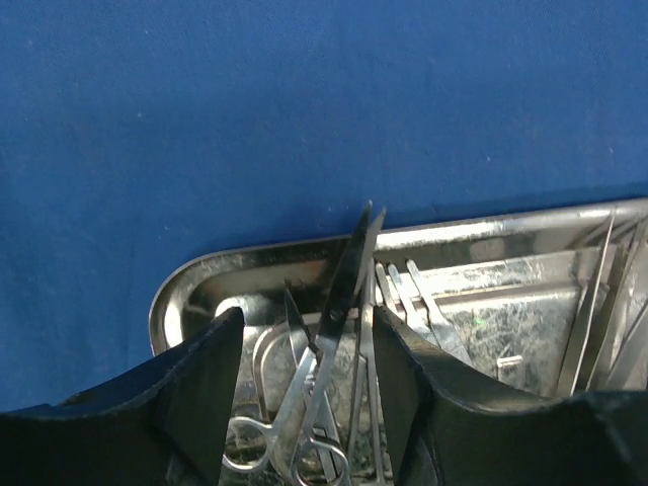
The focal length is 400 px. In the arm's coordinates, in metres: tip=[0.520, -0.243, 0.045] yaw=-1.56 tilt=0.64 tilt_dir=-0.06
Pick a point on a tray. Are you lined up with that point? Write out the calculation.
Tray: at (507, 277)
Spot straight below the gripper: (308, 295)
Error right in the image ≈ 0.087 m
Error up in the image ≈ 0.006 m
Image right, in the arm's axes = (cos(yaw), sin(yaw)) = (cos(-1.56), sin(-1.56)) = (0.011, -1.000)
Image up, in the arm's axes = (-sin(yaw), cos(yaw)) = (1.000, 0.011)
Move = error right · image right + error up · image up = 0.087 · (0.011, -1.000) + 0.006 · (1.000, 0.011) = (0.007, -0.087) m
Goal = tip + move = (0.520, -0.243) + (0.007, -0.087) = (0.527, -0.330) m
Length of the move = √(0.007² + (-0.087)²) = 0.087 m
Lined up (within 0.02 m)? 0.087 ≥ 0.02, so no
